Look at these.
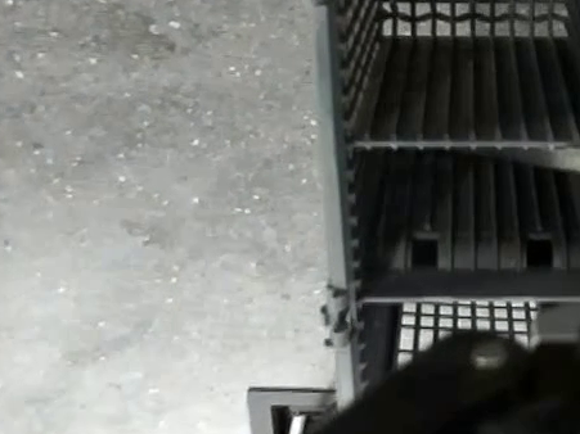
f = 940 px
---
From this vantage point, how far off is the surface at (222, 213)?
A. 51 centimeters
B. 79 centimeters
A. 51 centimeters
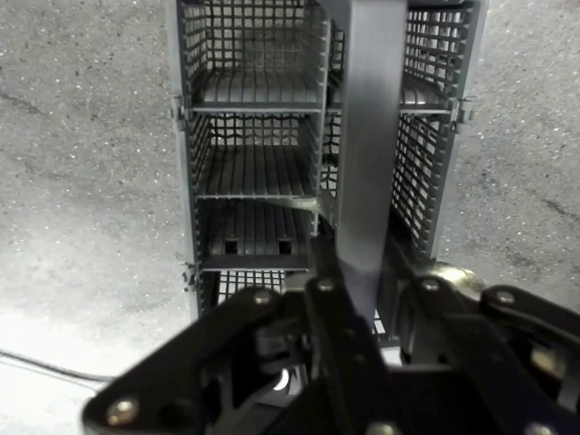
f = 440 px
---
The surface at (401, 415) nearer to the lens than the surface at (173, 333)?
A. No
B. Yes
B. Yes
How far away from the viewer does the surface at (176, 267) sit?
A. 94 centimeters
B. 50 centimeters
B. 50 centimeters
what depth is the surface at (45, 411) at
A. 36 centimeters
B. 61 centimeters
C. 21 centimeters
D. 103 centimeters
B. 61 centimeters
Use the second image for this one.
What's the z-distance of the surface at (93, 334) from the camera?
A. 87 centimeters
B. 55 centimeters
B. 55 centimeters
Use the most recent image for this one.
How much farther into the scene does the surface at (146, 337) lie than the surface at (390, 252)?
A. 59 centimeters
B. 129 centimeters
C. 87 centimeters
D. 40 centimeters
D. 40 centimeters
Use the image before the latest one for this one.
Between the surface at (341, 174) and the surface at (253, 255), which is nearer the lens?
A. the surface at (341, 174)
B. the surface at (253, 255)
A. the surface at (341, 174)
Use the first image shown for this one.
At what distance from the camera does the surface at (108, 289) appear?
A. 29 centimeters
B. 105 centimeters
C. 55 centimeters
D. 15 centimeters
C. 55 centimeters
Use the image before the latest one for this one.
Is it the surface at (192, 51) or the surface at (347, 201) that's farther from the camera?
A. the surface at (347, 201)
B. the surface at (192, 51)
B. the surface at (192, 51)
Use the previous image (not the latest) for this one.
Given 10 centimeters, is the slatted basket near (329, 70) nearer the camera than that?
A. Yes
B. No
B. No
